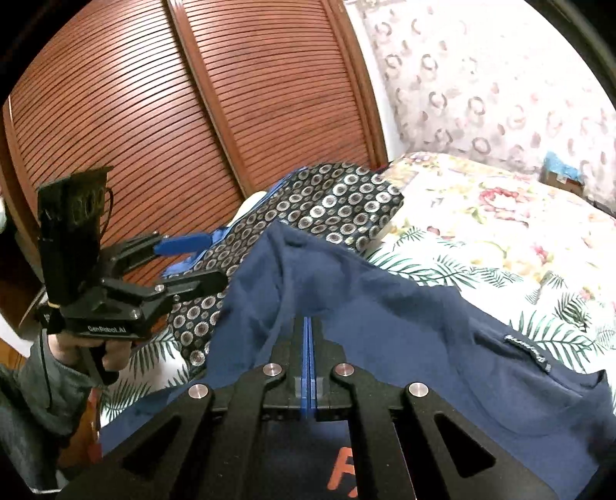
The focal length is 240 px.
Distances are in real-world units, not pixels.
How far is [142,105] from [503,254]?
1.128m

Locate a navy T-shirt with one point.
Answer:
[404, 319]

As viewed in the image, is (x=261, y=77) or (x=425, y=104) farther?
(x=425, y=104)

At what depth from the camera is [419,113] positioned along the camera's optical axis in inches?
58.58

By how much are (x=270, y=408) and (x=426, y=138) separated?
6.903 feet

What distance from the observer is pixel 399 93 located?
1491 mm

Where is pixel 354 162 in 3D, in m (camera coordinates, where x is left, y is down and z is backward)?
(-0.236, -0.487, -1.073)

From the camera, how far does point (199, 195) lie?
2.415 ft

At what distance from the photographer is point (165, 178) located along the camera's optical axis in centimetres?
64.0

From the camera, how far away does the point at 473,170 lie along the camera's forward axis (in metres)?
0.849

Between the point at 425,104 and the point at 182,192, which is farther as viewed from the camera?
the point at 425,104

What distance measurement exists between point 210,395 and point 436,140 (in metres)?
2.077

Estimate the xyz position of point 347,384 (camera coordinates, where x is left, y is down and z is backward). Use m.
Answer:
(-0.014, 0.041, -0.073)

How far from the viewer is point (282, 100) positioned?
0.741 m

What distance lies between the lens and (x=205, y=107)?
0.618 m

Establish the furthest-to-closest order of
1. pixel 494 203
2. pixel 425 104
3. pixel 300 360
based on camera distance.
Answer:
pixel 425 104 → pixel 494 203 → pixel 300 360

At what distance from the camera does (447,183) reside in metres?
0.816

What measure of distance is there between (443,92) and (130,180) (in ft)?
6.419
